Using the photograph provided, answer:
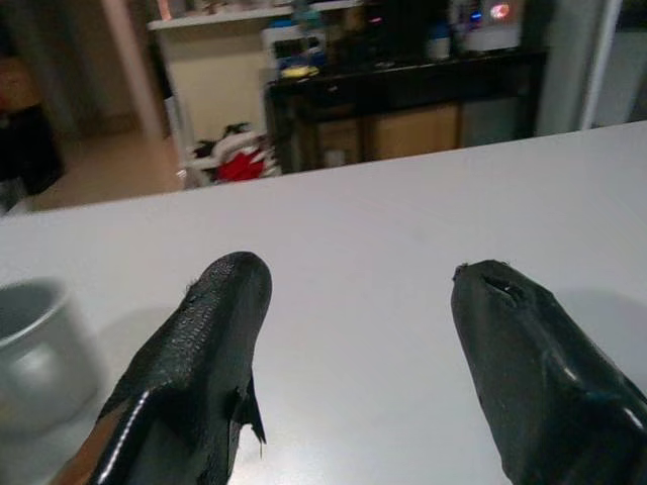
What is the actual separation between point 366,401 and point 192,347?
0.228 meters

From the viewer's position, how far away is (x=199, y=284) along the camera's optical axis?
8.4cm

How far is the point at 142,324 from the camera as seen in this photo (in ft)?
1.188

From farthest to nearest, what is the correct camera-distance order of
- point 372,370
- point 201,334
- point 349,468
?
point 372,370
point 349,468
point 201,334

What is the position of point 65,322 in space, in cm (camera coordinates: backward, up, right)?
(-26.8, -5.1, -17.2)

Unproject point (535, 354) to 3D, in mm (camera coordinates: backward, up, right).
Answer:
(-67, -18, 33)

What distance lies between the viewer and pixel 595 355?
64 millimetres

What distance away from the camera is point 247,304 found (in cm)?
8.4

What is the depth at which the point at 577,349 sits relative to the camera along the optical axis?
65mm

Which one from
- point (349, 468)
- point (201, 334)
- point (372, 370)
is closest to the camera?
point (201, 334)

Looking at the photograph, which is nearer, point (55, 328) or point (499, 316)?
point (499, 316)

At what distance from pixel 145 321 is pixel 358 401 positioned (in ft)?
0.680

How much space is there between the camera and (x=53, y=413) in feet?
0.859

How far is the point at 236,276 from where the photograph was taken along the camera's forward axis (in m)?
0.085

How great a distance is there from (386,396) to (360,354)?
4.3cm

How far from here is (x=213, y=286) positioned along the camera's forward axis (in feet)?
0.262

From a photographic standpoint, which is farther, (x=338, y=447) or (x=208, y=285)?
(x=338, y=447)

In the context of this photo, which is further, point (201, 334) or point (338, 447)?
point (338, 447)

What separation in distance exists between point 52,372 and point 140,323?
10.7 cm

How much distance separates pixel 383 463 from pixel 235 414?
0.615ft

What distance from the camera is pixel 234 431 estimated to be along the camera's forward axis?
0.253ft

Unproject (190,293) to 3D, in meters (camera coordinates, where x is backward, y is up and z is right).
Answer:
(-0.080, -0.009, -0.027)
